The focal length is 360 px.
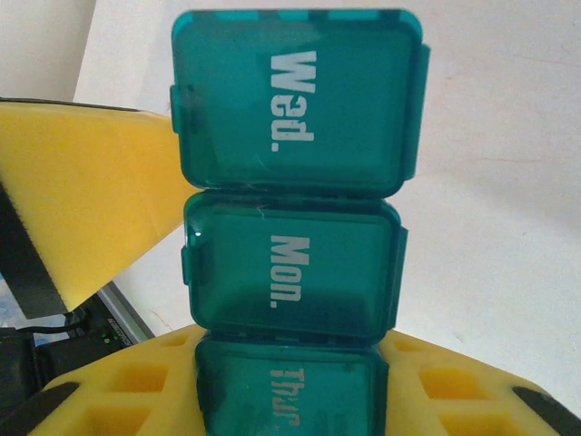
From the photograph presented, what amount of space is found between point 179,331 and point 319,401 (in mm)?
37

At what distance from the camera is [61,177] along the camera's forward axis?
0.081 m

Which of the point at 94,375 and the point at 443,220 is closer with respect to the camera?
the point at 94,375

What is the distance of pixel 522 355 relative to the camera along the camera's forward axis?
6.26 inches

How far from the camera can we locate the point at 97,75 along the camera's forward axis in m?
0.405

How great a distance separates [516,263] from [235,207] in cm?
15.1

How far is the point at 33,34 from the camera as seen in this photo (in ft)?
1.446

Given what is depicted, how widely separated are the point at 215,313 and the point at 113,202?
0.036m

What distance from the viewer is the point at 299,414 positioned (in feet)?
0.241

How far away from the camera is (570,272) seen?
15.0 centimetres

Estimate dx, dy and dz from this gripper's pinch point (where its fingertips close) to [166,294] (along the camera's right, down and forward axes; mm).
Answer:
(-110, 35, 224)

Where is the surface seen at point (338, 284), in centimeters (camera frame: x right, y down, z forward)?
(0.9, 1.2, 6.6)

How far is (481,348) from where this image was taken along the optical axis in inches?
6.64

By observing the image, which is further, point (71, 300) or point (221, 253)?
point (71, 300)

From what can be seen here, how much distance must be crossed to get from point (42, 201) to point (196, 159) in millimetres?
48

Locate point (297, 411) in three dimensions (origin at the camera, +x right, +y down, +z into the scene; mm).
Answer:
(2, 40, 73)

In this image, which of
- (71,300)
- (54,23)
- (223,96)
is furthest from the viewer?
(54,23)

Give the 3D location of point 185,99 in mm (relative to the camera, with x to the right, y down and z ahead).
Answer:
(-18, -20, 61)

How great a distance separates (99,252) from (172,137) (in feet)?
0.121

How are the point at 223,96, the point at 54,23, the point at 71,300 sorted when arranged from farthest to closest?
the point at 54,23
the point at 71,300
the point at 223,96

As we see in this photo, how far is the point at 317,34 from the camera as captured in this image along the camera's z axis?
0.183ft

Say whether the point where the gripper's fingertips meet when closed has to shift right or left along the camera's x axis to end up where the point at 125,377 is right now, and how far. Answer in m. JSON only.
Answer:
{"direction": "left", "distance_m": 0.034}

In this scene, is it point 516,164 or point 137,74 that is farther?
point 137,74

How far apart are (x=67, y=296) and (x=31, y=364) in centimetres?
27.8

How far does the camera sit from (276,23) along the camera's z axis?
0.056 meters

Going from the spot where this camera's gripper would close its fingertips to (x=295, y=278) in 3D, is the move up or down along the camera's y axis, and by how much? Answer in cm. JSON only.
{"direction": "up", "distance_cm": 2.2}

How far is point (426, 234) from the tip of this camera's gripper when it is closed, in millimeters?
118
